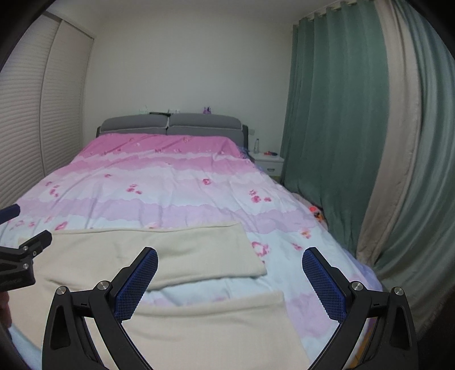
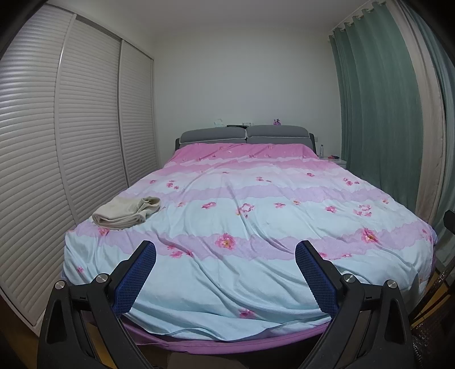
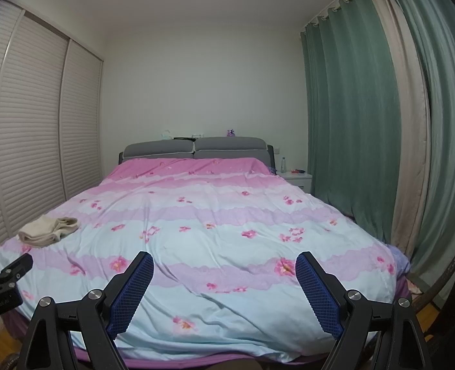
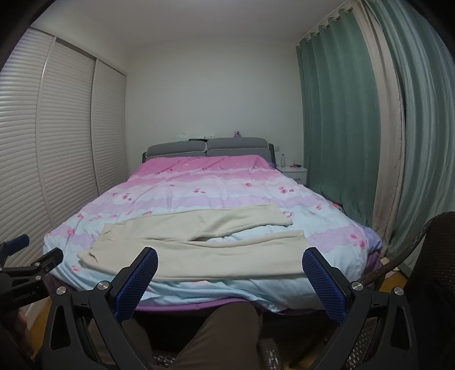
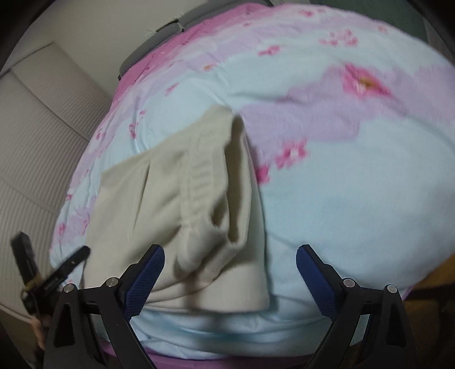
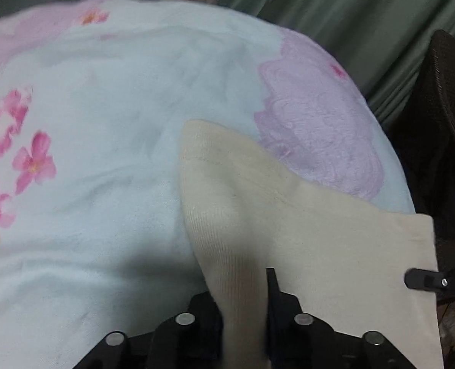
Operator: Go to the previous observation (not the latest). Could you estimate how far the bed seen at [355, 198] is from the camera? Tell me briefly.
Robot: Roughly 0.11 m.
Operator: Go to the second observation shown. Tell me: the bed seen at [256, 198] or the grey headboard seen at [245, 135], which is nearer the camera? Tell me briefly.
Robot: The bed, I think.
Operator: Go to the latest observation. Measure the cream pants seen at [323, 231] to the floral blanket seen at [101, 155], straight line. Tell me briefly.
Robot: About 0.14 m.
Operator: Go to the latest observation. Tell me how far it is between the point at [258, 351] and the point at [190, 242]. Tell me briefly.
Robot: Looks like 0.06 m.
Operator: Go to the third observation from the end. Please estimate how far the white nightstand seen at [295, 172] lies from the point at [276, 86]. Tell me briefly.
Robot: 1.42 m
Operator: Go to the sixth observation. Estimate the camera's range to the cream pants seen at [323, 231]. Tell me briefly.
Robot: I'd estimate 0.14 m.
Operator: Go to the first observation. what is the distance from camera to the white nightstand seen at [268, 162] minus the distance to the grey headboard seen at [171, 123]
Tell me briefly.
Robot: The gap is 0.42 m.
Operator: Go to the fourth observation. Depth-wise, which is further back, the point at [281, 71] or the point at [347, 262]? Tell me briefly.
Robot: Farther: the point at [281, 71]
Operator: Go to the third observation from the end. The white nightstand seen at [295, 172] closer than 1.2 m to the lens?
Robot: No
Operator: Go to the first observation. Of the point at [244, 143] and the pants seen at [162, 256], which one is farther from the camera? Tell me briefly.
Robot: the point at [244, 143]
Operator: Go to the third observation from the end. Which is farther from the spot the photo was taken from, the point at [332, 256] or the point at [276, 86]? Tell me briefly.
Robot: The point at [276, 86].
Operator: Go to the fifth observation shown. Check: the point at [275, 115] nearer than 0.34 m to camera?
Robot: Yes
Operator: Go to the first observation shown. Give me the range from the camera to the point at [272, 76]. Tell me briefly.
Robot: It's about 1.95 m away.
